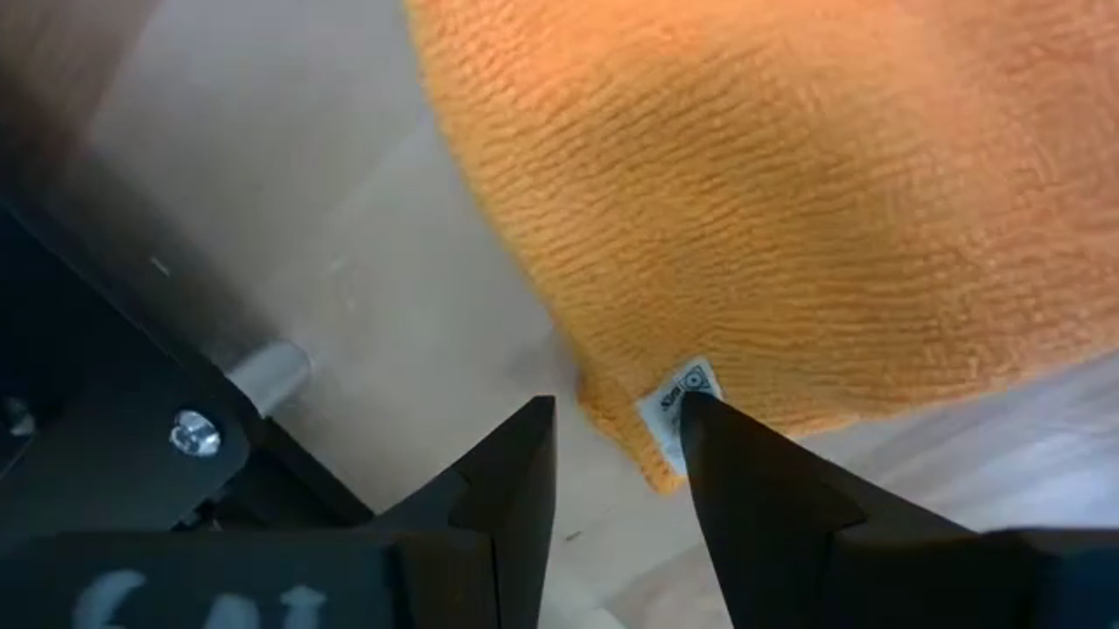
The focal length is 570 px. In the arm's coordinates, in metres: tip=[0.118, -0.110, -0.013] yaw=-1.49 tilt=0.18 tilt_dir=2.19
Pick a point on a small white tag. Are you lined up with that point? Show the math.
Small white tag: pixel (693, 378)
Where the gripper would land: (618, 410)
Error right in the image ≈ 0.014 m
Error up in the image ≈ 0.009 m
Image right, in the arm's axes = (cos(yaw), sin(yaw)) = (cos(-1.49), sin(-1.49)) = (0.081, -0.997)
Image up, in the arm's axes = (-sin(yaw), cos(yaw)) = (0.997, 0.081)
Move = error right × image right + error up × image up = 0.014 × (0.081, -0.997) + 0.009 × (0.997, 0.081) = (0.010, -0.013) m
New position = tip + move = (0.118, -0.110) + (0.010, -0.013) = (0.128, -0.123) m
Distance to move = √(0.010² + (-0.013)²) = 0.016 m
Lined up (within 0.02 m)? 0.016 < 0.02, so yes
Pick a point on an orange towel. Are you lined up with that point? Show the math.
Orange towel: pixel (794, 182)
Where the gripper would land: (618, 410)
Error right in the image ≈ 0.026 m
Error up in the image ≈ 0.046 m
Image right, in the arm's axes = (cos(yaw), sin(yaw)) = (cos(-1.49), sin(-1.49)) = (0.081, -0.997)
Image up, in the arm's axes = (-sin(yaw), cos(yaw)) = (0.997, 0.081)
Move = error right × image right + error up × image up = 0.026 × (0.081, -0.997) + 0.046 × (0.997, 0.081) = (0.048, -0.022) m
New position = tip + move = (0.118, -0.110) + (0.048, -0.022) = (0.166, -0.132) m
Distance to move = √(0.048² + (-0.022)²) = 0.053 m
Lined up (within 0.02 m)? 0.053 ≥ 0.02, so no
